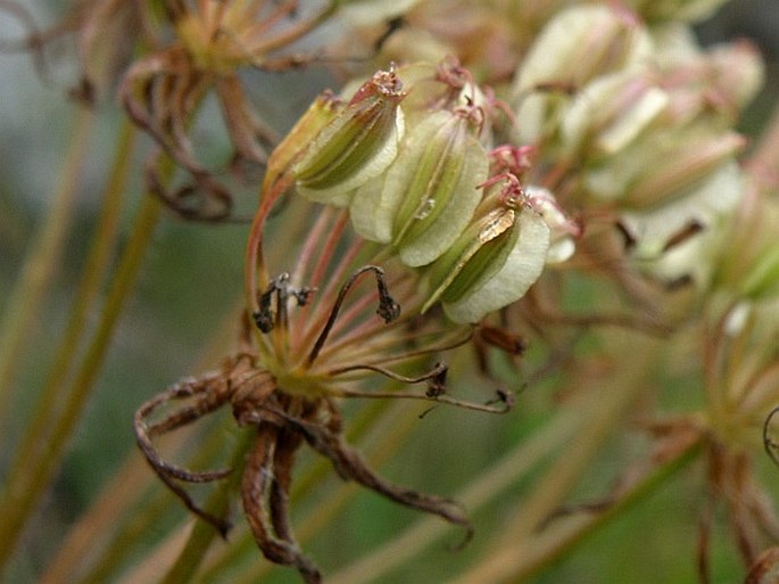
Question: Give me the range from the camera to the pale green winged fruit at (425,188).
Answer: 10.4 cm

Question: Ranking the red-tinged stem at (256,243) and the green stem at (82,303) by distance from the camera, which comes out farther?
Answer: the green stem

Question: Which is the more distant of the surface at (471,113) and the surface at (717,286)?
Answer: the surface at (717,286)

